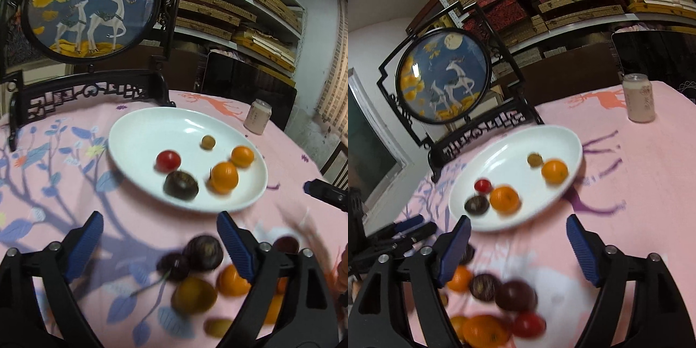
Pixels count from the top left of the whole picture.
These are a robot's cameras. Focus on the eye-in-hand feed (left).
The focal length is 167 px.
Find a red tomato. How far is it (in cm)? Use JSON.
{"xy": [168, 160], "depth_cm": 21.2}
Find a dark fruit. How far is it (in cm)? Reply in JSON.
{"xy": [181, 184], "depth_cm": 18.6}
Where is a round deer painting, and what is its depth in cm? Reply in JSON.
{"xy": [89, 85], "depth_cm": 31.3}
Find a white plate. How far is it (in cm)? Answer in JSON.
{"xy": [137, 134], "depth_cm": 27.9}
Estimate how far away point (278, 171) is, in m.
0.29
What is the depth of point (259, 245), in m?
0.07
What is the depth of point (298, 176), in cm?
29.0
